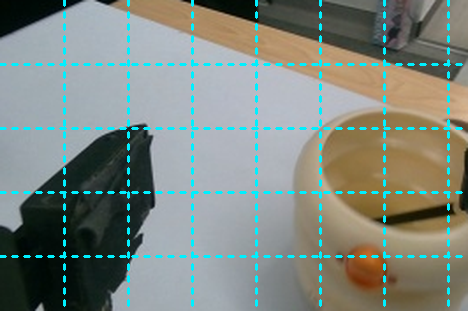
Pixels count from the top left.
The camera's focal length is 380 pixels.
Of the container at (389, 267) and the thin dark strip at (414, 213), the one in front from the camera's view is the container.
